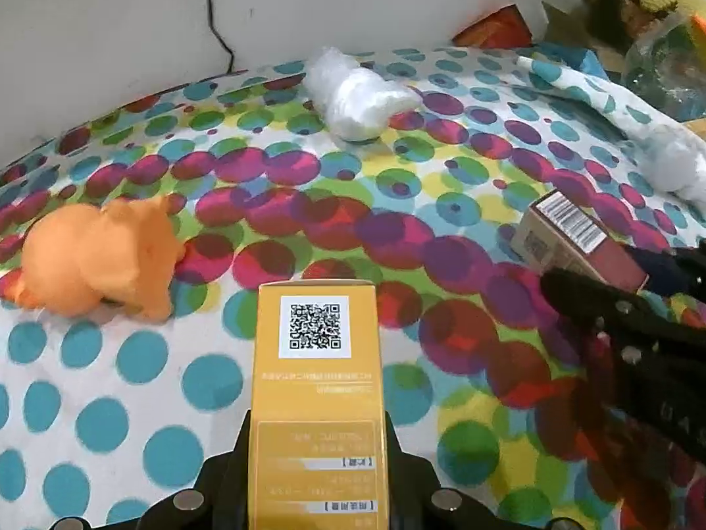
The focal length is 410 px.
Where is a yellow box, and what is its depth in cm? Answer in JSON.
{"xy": [318, 501], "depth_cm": 7.8}
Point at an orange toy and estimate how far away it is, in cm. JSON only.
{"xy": [83, 255], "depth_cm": 13.7}
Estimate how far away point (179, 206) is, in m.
0.198
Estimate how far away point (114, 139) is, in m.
0.238
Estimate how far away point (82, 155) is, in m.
0.233
